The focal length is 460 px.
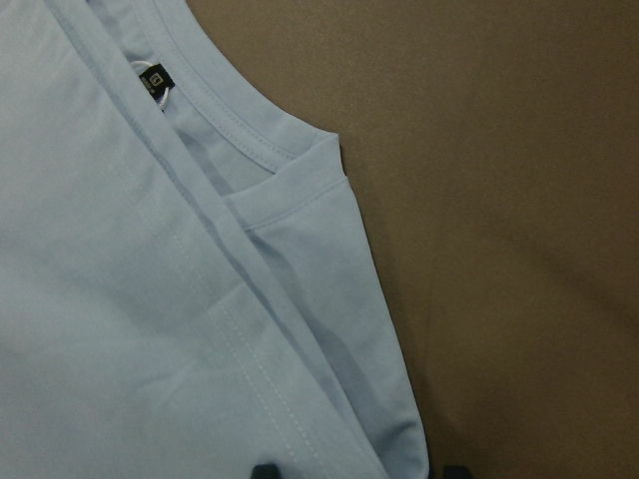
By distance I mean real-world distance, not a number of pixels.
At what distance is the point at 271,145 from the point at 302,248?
0.048 meters

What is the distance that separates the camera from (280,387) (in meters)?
0.168

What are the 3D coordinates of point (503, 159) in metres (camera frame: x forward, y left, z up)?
(0.173, -0.068, 0.029)

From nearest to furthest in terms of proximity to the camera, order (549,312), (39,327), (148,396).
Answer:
1. (549,312)
2. (148,396)
3. (39,327)

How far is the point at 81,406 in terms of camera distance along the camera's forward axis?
0.619 ft

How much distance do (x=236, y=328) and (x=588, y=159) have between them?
145 mm

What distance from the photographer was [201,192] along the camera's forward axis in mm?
198

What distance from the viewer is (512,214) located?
0.168m

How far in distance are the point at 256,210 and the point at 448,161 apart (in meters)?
0.079

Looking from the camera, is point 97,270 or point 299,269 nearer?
point 299,269

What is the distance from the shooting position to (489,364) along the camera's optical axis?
0.159 metres

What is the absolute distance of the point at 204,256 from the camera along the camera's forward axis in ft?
0.625

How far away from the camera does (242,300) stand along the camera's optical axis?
183 mm

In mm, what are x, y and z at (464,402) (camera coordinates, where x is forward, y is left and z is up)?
(158, -49, -57)

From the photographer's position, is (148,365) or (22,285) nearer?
(148,365)

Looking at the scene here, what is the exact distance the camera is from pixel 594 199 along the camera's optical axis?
0.162 meters

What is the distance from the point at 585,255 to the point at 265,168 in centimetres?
12.5

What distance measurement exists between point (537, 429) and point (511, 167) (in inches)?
3.60

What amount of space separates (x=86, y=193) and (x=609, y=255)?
0.215 metres

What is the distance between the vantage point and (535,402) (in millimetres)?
153

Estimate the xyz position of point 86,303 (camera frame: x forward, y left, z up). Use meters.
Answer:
(0.199, 0.101, -0.028)

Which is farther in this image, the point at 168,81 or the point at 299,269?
the point at 168,81

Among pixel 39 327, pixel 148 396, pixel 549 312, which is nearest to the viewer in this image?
pixel 549 312
